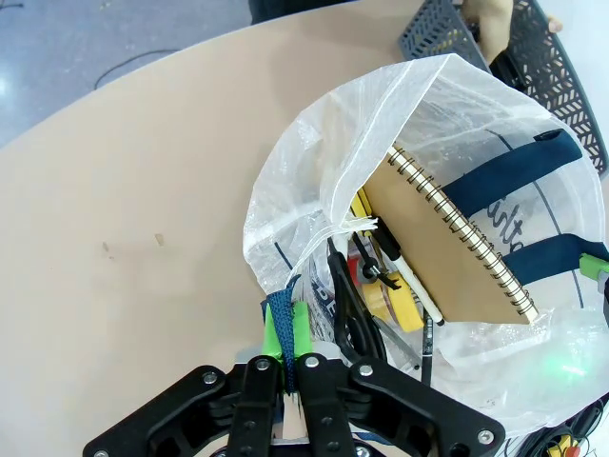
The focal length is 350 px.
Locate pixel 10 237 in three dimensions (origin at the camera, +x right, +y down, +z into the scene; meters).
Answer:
(-0.323, 0.005, 0.282)

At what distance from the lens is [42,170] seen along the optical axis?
0.296 meters

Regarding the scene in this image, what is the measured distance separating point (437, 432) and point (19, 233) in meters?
0.407

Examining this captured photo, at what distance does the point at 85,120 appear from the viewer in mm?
312

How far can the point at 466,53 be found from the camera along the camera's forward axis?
289mm

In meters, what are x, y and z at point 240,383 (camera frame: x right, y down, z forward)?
(-0.020, 0.046, 0.098)

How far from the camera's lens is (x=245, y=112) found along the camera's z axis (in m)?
0.355

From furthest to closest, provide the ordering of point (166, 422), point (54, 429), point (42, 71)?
point (42, 71)
point (54, 429)
point (166, 422)

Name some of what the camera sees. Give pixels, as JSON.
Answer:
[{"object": "brown notebook", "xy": [447, 239]}, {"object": "dark blue strap", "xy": [278, 319]}, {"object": "pen", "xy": [417, 283]}, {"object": "bag", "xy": [319, 133]}]

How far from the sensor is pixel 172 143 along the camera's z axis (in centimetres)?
33.5

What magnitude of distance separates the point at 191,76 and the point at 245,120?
83 mm

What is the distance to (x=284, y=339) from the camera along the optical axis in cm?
12.1

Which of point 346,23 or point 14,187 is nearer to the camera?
point 14,187

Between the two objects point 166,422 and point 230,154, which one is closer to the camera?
point 166,422

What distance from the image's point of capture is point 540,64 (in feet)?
1.270

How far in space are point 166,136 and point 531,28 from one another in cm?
52.3

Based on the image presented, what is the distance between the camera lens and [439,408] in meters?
0.080
